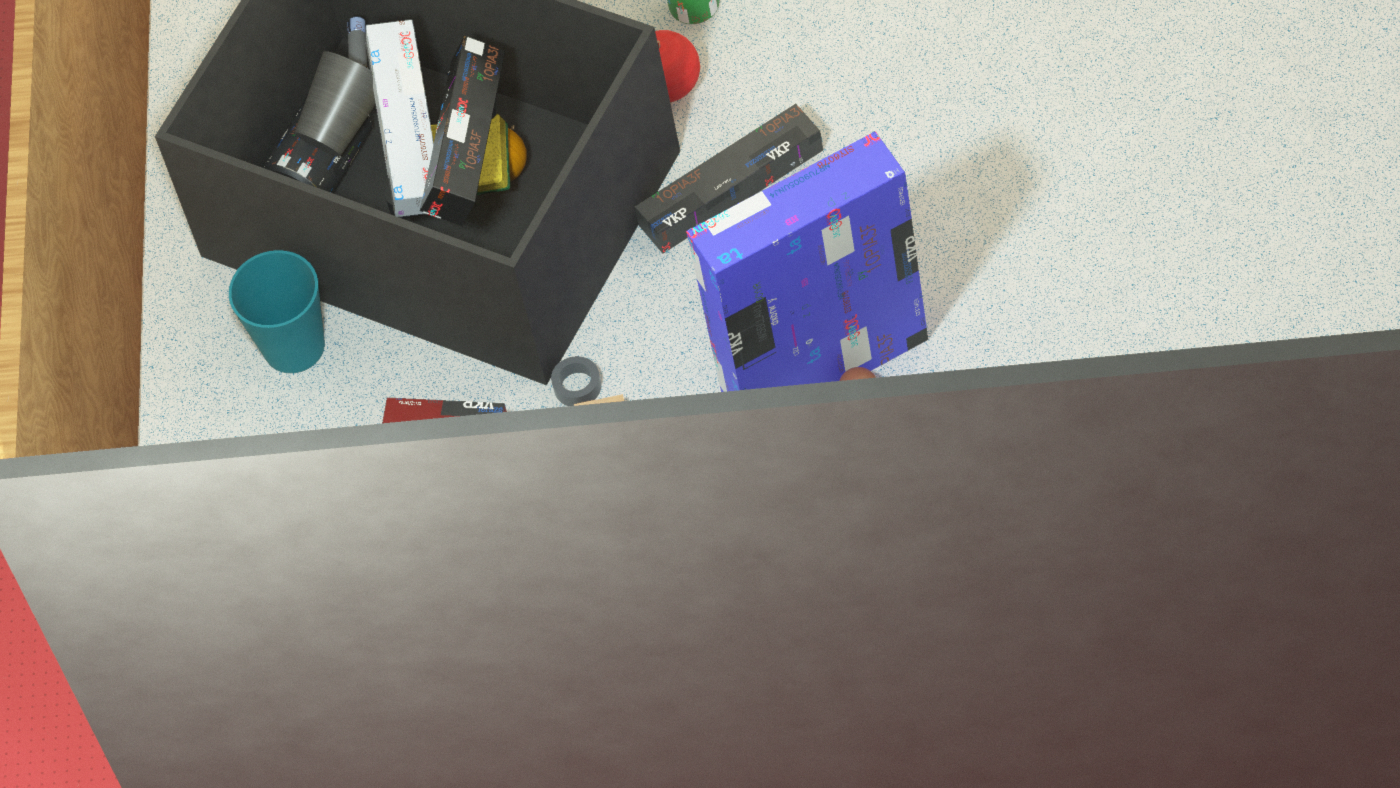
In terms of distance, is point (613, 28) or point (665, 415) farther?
point (613, 28)

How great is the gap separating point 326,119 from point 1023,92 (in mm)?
706

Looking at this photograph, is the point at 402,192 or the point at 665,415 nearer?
the point at 665,415

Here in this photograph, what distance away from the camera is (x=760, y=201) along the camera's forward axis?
4.291 metres

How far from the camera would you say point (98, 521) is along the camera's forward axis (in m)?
3.969

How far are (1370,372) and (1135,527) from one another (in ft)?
1.004

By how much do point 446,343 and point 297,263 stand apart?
16.9 cm

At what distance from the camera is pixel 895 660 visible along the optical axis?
4.249 m

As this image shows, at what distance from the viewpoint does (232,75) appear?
15.099 ft

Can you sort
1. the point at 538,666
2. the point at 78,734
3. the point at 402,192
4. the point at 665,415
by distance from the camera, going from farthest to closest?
the point at 78,734, the point at 402,192, the point at 538,666, the point at 665,415

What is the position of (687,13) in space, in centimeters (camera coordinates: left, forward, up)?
(1.3, 475.2, 39.2)

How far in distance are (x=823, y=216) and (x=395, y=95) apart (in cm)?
51.9

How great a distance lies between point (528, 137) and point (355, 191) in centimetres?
18.5

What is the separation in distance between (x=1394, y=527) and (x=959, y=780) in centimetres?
59.6

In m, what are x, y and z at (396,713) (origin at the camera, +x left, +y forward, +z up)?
(0.283, 4.300, -0.298)

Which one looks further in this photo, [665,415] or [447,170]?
[447,170]

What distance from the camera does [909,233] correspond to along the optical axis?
172.29 inches

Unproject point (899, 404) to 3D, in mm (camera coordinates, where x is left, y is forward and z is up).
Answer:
(-167, 3854, -9)

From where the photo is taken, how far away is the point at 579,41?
4584 mm

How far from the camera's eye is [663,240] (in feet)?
15.143

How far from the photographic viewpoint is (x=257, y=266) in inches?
179.68

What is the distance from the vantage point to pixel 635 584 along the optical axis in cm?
410.4

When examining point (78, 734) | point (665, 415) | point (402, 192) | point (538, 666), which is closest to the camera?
point (665, 415)
